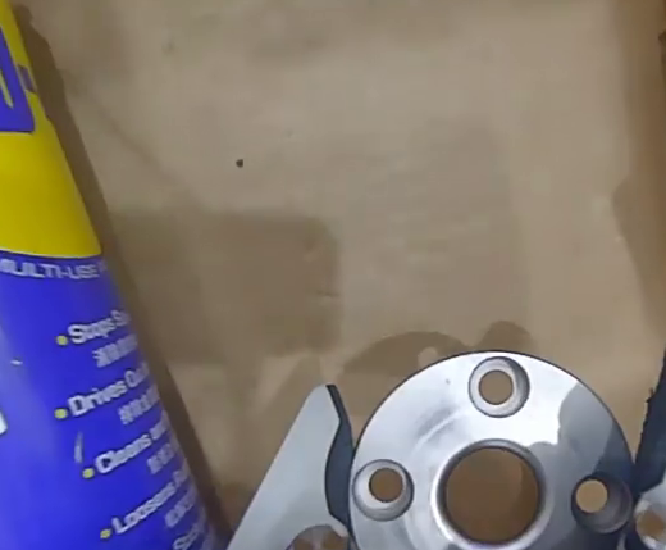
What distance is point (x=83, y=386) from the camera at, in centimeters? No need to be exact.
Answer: 13 centimeters.
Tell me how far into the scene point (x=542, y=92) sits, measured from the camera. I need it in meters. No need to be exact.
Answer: 0.17 meters.
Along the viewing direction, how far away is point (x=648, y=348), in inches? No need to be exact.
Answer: 7 inches.
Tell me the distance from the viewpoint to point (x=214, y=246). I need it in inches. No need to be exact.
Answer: 7 inches.
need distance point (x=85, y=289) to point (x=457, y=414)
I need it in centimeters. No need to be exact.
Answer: 8 centimeters.
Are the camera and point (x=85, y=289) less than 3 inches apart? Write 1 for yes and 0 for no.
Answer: 0
